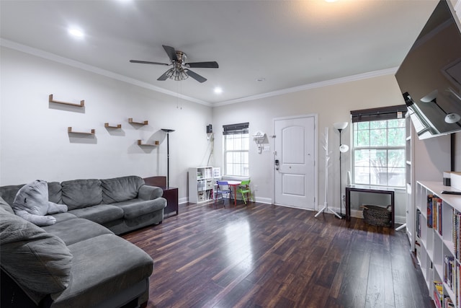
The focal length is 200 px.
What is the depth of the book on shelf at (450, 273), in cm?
135.5
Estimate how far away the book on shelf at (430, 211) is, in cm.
177.9
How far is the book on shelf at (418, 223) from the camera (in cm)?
229.7
